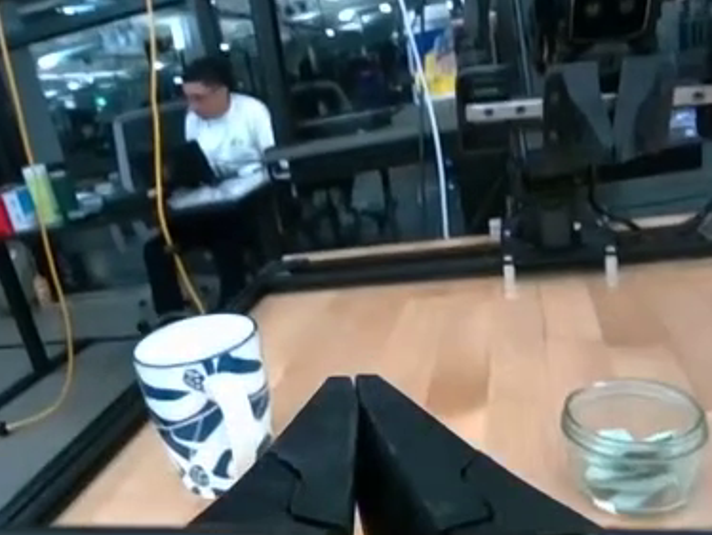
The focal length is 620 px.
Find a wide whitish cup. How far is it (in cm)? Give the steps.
Pixel: (198, 360)
Endpoints: (152, 420), (266, 391)
Apparent size = sqrt((266 - 152)^2 + (420 - 391)^2) = 118 px
Physical size ≈ 7.7 cm
Depth = focal length * physical size / apparent size = 620 * 7.7 / 118 = 40.5 cm
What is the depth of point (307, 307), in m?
0.750
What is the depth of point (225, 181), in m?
2.388
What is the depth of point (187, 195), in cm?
227.7
